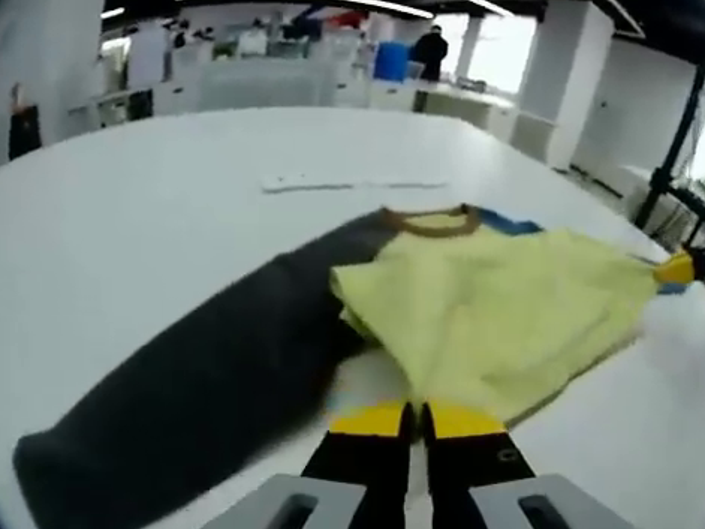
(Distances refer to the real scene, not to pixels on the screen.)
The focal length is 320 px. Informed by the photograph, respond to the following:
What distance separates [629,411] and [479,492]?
0.796 ft

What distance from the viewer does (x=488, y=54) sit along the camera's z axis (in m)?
4.118

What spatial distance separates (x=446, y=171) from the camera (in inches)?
21.57

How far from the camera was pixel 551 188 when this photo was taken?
581mm

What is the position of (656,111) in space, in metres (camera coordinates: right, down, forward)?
(3.690, -2.034, 2.251)

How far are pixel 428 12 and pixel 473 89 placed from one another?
2717 millimetres

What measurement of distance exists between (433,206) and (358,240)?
157 millimetres

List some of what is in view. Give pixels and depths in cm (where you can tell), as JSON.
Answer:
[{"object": "white desk", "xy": [117, 231]}, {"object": "garment", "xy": [491, 310]}, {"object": "dark sleeve", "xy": [177, 394], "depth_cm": 17.3}]

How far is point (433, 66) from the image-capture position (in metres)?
3.429

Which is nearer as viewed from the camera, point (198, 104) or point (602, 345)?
point (602, 345)

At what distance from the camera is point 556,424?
6.72 inches

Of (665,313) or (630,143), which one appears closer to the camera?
(665,313)

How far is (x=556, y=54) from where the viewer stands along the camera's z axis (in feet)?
9.118

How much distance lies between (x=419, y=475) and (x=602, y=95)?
5073mm

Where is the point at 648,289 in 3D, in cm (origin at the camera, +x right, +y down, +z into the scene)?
(31.7, 2.7, 23.2)

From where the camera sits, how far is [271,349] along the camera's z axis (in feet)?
0.693

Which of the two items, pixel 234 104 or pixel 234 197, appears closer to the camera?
pixel 234 197

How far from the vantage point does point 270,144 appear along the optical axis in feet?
1.906
